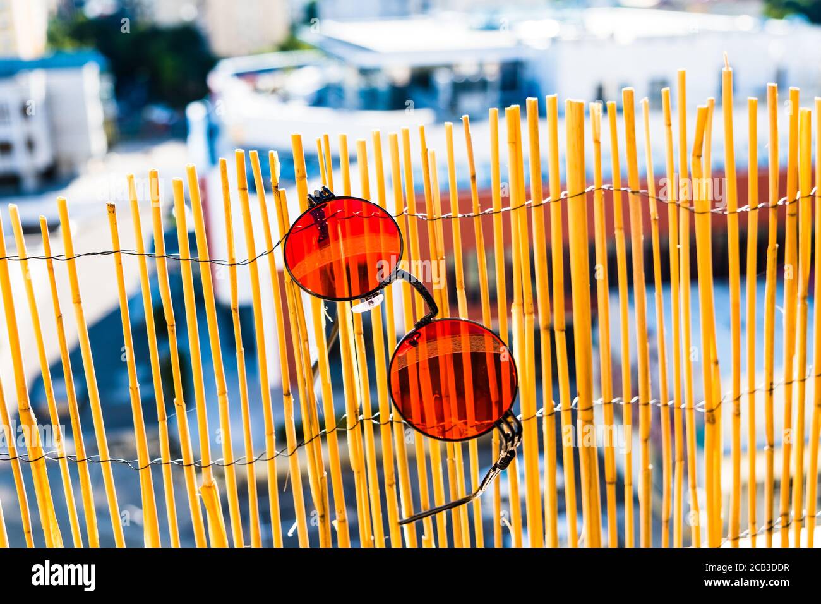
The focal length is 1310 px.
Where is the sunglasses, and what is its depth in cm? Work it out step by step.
Pixel: (432, 352)
Edge pixels: (309, 196), (509, 462)
Apparent span = √((509 − 309)² + (462 − 196)²) = 333 px
Physical span ≈ 12.7 cm
Distance from the camera = focal length × physical span ÷ apparent span = 1310 × 12.7 ÷ 333 = 50.0 cm
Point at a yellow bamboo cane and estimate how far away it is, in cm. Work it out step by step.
Pixel: (734, 295)
Edge pixels: (725, 57), (734, 546)
Apparent span = √((734 − 725)² + (546 − 57)²) = 489 px
Physical span ≈ 20.1 cm
Distance from the camera = focal length × physical span ÷ apparent span = 1310 × 20.1 ÷ 489 = 53.8 cm
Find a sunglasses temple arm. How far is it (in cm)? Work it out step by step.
Pixel: (473, 495)
Edge pixels: (400, 524), (515, 456)
Apparent span = √((515 − 400)² + (524 − 456)²) = 134 px
Physical span ≈ 5.1 cm
Distance from the camera = focal length × physical span ÷ apparent span = 1310 × 5.1 ÷ 134 = 49.9 cm
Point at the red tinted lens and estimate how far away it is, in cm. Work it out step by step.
Pixel: (453, 380)
Edge pixels: (391, 373), (517, 385)
Apparent span = √((517 − 391)² + (385 − 373)²) = 127 px
Physical span ≈ 4.9 cm
Distance from the camera = focal length × physical span ÷ apparent span = 1310 × 4.9 ÷ 127 = 50.5 cm
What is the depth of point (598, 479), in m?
0.545
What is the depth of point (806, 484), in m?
0.580
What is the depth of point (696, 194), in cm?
52.7
